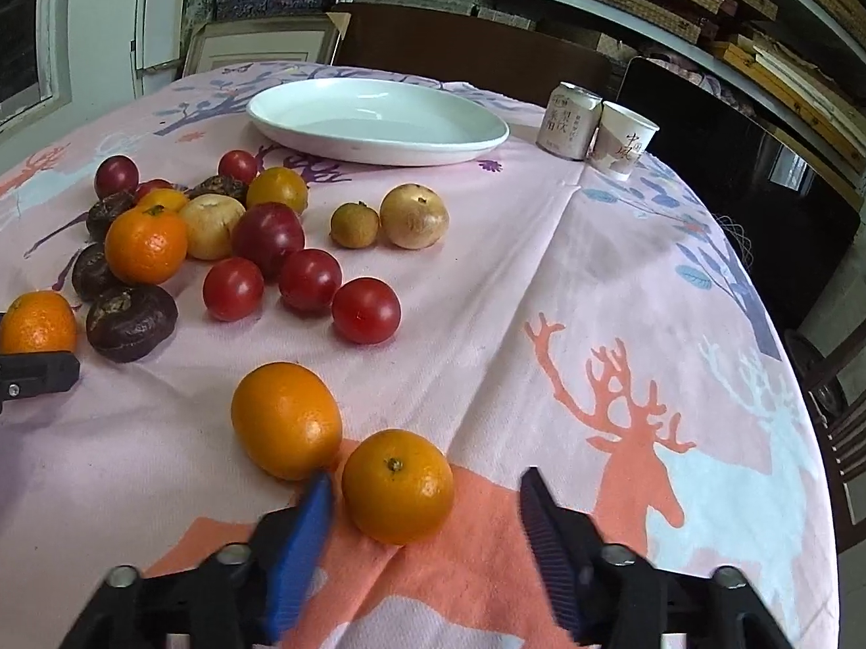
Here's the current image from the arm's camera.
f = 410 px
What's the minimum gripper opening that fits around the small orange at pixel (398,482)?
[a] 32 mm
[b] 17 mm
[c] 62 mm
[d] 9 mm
a

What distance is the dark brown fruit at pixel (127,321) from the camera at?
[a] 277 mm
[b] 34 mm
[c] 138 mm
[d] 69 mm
c

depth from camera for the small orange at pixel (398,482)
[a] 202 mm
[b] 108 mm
b

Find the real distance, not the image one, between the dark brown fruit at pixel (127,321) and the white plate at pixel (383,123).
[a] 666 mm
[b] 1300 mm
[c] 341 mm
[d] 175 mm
c

